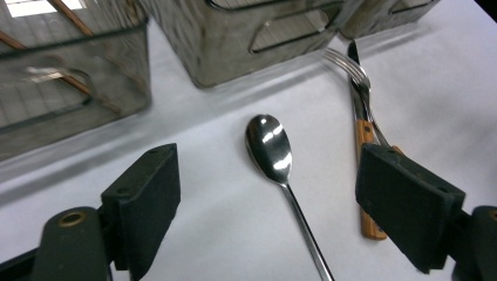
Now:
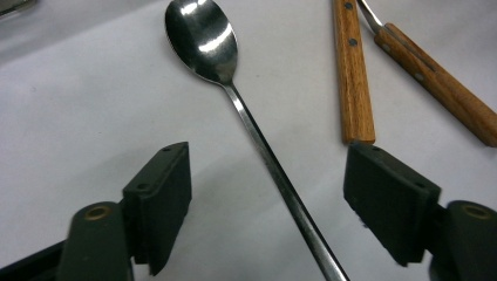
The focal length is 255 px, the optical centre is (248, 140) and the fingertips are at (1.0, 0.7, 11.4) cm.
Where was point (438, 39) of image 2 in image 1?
[426, 154]
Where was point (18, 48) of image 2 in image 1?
[134, 142]
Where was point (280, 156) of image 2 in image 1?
[320, 243]
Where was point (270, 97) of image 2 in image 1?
[313, 195]
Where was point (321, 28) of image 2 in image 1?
[347, 141]
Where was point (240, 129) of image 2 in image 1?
[293, 220]
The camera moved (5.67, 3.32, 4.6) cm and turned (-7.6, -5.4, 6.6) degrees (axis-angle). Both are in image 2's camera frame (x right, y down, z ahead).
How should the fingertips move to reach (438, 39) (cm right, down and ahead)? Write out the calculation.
Match in image 1: (426, 154)
Lens distortion: small
Corrected for the turn = (426, 154) rotated by (7.6, 5.4, -6.6) degrees = (464, 96)
Parallax in y = 96 - 39 = 57 px
Pixels from centre = 96 - 140 = -44 px
Depth = (focal length * move down - pixels from centre * move ahead) / parallax = (255 * 3.32 - (-44) * 4.6) / 57 = (846.6 - (-202.4)) / 57 = 1049 / 57 = 18.4 cm
Right of the camera ~ 13.9 cm
Down from the camera ~ -7.4 cm
From the fingertips = (right, down, depth) - fingertips = (13.9, -7.4, 18.4) - (1.0, 0.7, 11.4) = (12.9, -8.1, 7.0) cm
Between the fingers? no
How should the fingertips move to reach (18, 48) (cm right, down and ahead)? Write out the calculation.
Match in image 1: (134, 142)
Lens distortion: small
Corrected for the turn = (134, 142) rotated by (7.6, 5.4, -6.6) degrees = (160, 120)
Parallax in x = 160 - 18 = 142 px
Pixels from centre = 160 - 248 = -88 px
Depth = (focal length * move right - pixels from centre * move ahead) / parallax = (255 * 5.67 - (-88) * 4.6) / 142 = (1445.85 - (-404.8)) / 142 = 1850.65 / 142 = 13.0 cm
Right of the camera = (x - centre x) * depth / focal length = (18 - 248) * 13.0 / 255 = -11.7 cm
Down from the camera = (y - centre y) * depth / focal length = (48 - 140) * 13.0 / 255 = -4.7 cm
From the fingertips = (right, down, depth) - fingertips = (-11.7, -4.7, 13.0) - (1.0, 0.7, 11.4) = (-12.7, -5.4, 1.6) cm
Between the fingers? no
